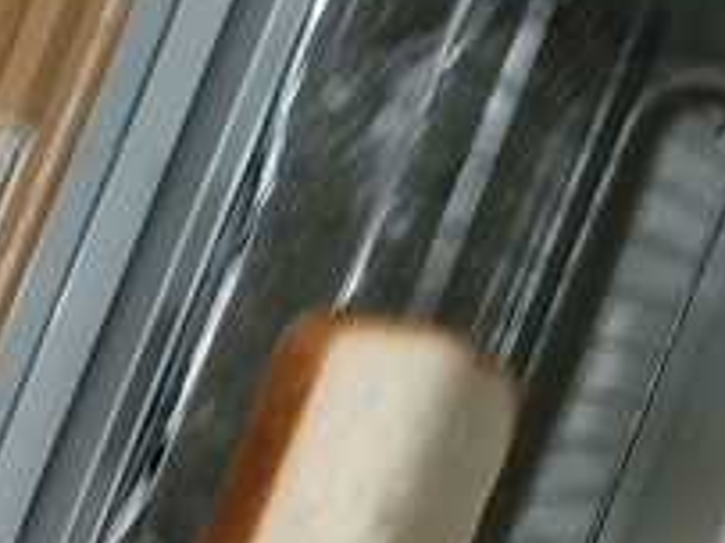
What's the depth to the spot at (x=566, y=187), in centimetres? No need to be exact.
44 cm
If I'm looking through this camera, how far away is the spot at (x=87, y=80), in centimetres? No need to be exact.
26 cm
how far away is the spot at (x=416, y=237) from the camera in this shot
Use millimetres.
369 mm
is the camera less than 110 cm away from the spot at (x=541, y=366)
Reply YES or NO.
YES
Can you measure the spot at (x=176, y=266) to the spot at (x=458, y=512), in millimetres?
100 mm
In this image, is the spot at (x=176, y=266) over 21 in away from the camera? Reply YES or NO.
NO
